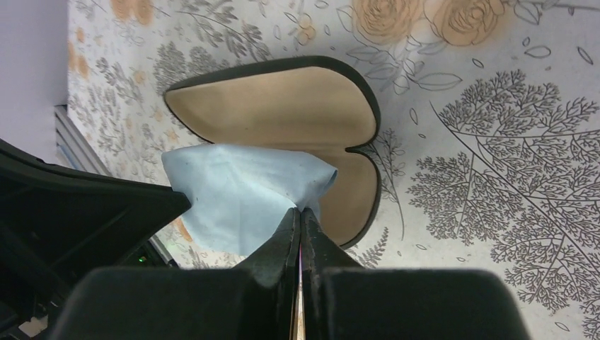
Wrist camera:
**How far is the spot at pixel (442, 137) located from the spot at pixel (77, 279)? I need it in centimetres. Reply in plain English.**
The spot at pixel (442, 137) and the spot at pixel (77, 279) are 21.1cm apart.

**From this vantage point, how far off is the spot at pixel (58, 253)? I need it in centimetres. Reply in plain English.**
The spot at pixel (58, 253) appears at a camera distance of 16.0cm.

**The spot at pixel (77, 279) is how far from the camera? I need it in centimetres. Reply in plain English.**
From the viewpoint of this photo, the spot at pixel (77, 279) is 16.8cm away.

